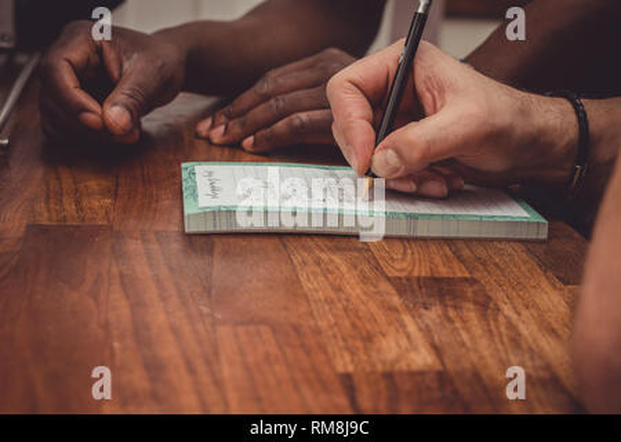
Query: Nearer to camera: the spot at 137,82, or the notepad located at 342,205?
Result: Pretty sure it's the notepad located at 342,205.
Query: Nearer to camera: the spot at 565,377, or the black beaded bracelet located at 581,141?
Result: Pretty sure it's the spot at 565,377.
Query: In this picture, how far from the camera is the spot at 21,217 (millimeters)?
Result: Around 501 mm.
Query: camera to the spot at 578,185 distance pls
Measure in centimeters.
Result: Roughly 55.3 cm from the viewpoint.
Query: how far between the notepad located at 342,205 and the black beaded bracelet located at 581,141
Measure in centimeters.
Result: Somewhere around 14.7 cm.
